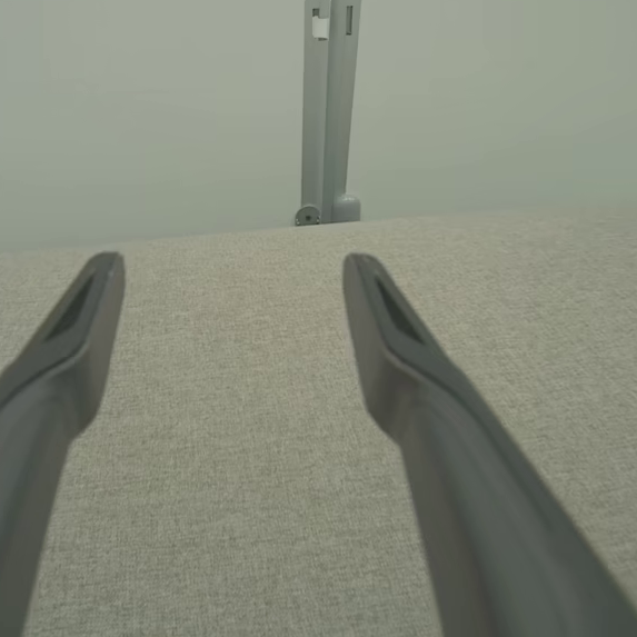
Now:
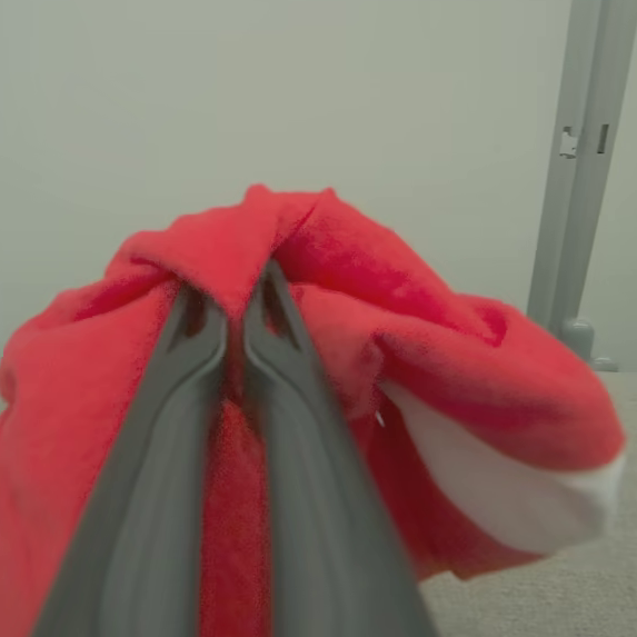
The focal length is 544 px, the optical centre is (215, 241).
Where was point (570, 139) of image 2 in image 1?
[321, 22]
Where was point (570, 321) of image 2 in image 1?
[340, 197]
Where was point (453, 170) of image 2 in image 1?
[218, 57]
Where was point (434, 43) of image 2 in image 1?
out of view
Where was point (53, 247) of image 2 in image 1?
out of view
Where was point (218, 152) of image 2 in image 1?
out of view
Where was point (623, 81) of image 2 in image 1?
out of view
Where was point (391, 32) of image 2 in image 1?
out of view
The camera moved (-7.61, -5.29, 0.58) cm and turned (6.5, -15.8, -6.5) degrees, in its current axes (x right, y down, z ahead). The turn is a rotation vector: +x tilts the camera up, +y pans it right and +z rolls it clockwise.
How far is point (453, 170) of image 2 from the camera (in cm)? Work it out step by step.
In image 1: (218, 57)
Lens distortion: small
Without the rotation = (218, 57) rotated by (-6.5, 15.8, 6.5) degrees = (388, 127)
Parallax in x = 388 - 453 = -65 px
Pixels from centre = 388 - 215 = 173 px
Depth = (focal length · move right - pixels from centre · move ahead) / parallax = (544 · (-7.61) - 173 · 0.58) / (-65) = (-4139.84 - 100.34) / (-65) = -4240.18 / (-65) = 65.2 cm
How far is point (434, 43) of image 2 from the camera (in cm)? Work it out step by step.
In image 1: out of view, so can't triangulate
Estimated depth ≈ 60.2 cm
